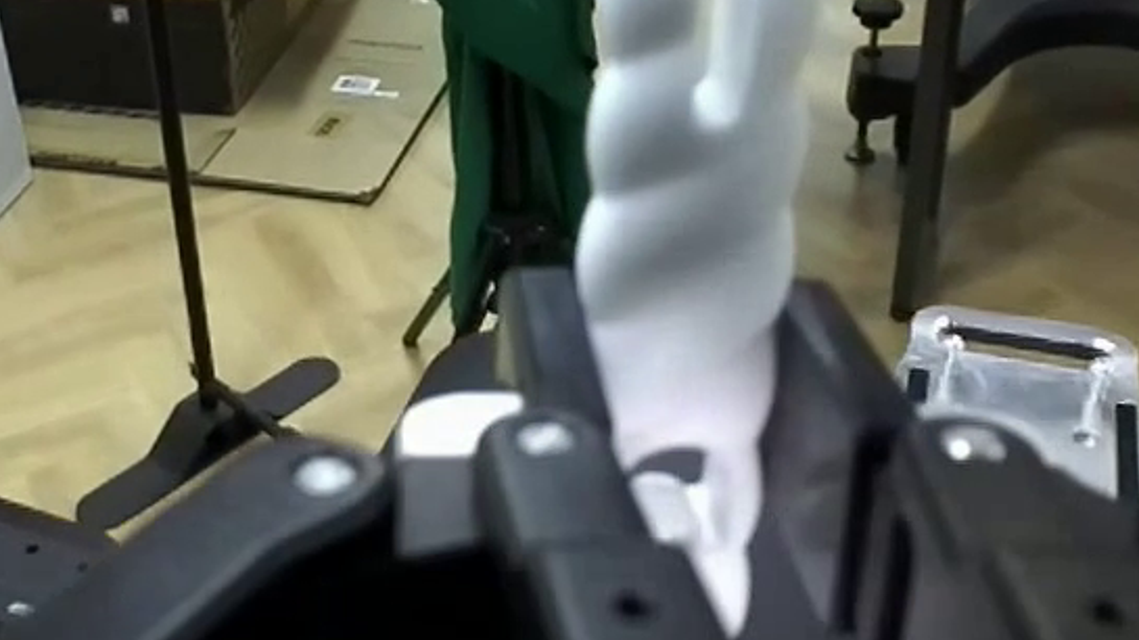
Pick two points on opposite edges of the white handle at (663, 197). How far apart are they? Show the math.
Real size ~ 2.1 cm
Edges: (591, 190), (793, 211)
Apparent size = sqrt((793 - 591)**2 + (211 - 190)**2) = 203 px
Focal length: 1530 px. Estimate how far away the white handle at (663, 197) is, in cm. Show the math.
Depth = focal length * real size / apparent size = 1530 * 2.1 / 203 = 15.8 cm
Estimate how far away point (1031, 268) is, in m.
2.31
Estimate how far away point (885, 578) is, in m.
0.13
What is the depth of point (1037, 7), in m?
2.49
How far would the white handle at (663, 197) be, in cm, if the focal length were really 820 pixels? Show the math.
Depth = focal length * real size / apparent size = 820 * 2.1 / 203 = 8.5 cm
